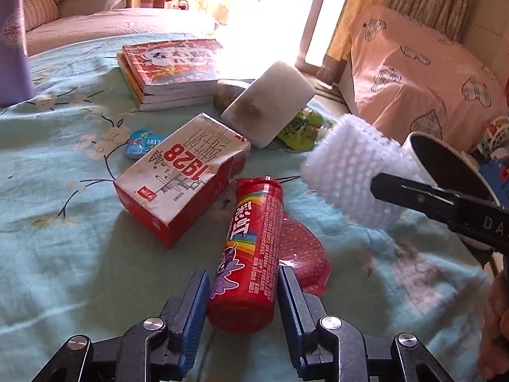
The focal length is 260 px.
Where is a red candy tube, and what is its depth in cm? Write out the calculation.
Pixel: (253, 236)
Edges: (223, 252), (278, 257)
Apparent size = √((278 − 223)² + (257 − 252)²) = 55 px
Actual size ≈ 2.6 cm
Depth = focal length × actual size / apparent size = 260 × 2.6 / 55 = 12.3 cm
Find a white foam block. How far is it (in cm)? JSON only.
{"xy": [268, 101], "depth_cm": 21.2}
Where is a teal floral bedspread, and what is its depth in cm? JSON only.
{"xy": [21, 228], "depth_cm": 13.7}
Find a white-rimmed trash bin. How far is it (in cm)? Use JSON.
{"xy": [418, 139], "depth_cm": 31.3}
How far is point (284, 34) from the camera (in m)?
2.608
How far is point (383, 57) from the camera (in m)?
1.132
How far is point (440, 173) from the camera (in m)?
0.344
